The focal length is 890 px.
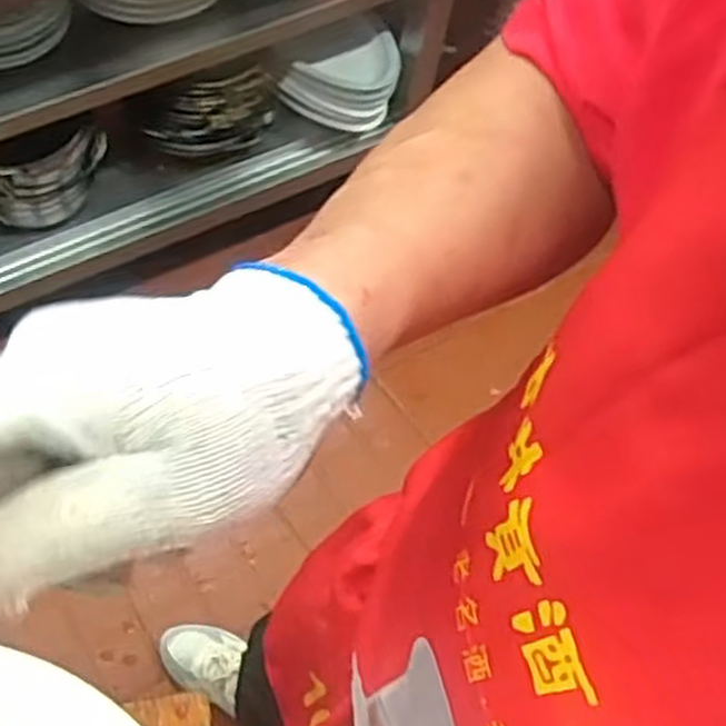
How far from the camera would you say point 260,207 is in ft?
5.634

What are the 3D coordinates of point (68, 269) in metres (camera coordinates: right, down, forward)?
(-0.532, -0.168, 1.542)

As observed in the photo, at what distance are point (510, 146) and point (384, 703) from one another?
0.241m

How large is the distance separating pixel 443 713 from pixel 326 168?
1.493 meters

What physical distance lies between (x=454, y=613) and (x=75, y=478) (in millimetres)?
171

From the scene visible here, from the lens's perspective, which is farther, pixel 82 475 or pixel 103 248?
pixel 103 248

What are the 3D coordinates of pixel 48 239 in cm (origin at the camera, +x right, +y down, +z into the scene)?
(-56.2, -22.0, 152.1)

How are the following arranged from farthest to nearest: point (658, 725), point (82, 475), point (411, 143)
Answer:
point (411, 143), point (658, 725), point (82, 475)

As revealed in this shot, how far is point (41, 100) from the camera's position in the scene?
4.401 ft

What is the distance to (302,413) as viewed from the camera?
25.9 cm

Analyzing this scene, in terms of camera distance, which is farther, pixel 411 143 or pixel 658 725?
pixel 411 143

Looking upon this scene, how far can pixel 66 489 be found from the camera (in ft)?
0.725

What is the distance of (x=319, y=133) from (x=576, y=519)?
1.520m

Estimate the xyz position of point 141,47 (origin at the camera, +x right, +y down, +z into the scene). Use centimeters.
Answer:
(-35.3, -49.5, 138.7)

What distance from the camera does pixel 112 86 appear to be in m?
1.394

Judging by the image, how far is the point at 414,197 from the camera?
13.30 inches

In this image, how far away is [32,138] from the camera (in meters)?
1.362

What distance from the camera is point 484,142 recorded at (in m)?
0.358

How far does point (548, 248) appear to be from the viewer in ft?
1.227

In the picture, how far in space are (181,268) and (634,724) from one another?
1510 millimetres

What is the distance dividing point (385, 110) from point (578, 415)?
4.928ft

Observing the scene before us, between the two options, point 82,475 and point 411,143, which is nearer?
point 82,475

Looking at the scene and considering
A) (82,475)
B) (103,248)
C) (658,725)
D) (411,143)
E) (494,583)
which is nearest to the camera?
(82,475)
